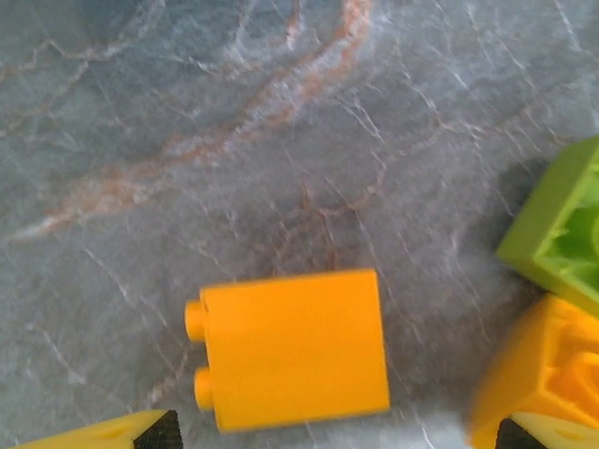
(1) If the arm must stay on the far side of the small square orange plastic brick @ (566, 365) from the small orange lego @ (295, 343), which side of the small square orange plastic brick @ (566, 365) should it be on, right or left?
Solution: right
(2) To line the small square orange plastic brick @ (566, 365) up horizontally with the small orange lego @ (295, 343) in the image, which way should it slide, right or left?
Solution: left
